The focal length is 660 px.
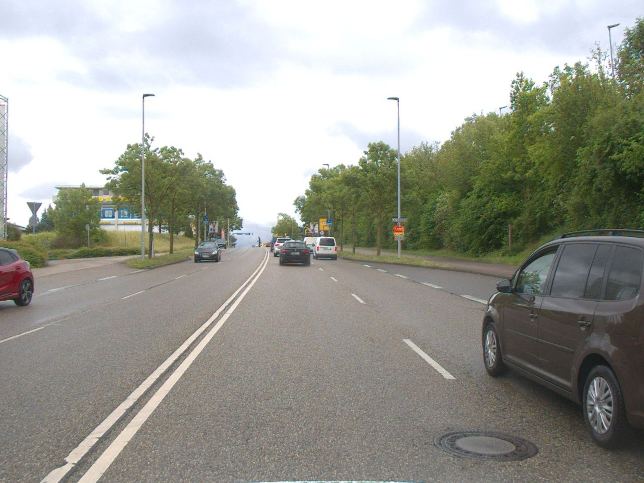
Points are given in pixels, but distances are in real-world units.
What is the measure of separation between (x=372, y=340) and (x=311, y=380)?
304 centimetres

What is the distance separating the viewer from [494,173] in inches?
1551

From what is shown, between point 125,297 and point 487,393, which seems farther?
point 125,297

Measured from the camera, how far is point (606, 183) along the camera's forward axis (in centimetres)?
2363

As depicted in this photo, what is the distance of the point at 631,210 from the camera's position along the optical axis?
77.6 feet

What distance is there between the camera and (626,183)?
23.9m

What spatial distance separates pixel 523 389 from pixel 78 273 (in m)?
28.6

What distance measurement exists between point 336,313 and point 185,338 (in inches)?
172

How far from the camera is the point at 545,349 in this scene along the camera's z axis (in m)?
6.33

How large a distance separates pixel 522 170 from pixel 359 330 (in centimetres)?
2907

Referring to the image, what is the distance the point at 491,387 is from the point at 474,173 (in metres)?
37.8

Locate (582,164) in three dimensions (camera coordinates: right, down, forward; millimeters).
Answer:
(10582, -3007, 26961)

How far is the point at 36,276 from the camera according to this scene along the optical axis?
17.3 m

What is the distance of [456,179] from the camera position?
4666 centimetres

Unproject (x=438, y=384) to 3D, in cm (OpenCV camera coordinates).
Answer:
(126, 147, 711)

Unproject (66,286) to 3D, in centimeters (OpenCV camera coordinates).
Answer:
(-913, 153, 2335)

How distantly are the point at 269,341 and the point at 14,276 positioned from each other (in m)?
9.49

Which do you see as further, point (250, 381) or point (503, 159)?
point (503, 159)

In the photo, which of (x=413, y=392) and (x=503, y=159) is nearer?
(x=413, y=392)

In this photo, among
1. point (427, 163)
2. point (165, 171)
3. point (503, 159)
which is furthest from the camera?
point (427, 163)

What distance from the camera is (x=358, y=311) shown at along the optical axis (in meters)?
14.4

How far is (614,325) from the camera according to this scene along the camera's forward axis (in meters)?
5.11

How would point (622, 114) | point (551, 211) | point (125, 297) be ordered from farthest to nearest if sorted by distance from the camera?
point (551, 211) → point (622, 114) → point (125, 297)
